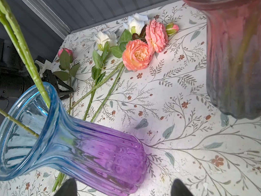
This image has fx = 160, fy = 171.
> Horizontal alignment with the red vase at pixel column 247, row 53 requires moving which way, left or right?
right
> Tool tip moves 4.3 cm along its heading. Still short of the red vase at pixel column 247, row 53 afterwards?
yes
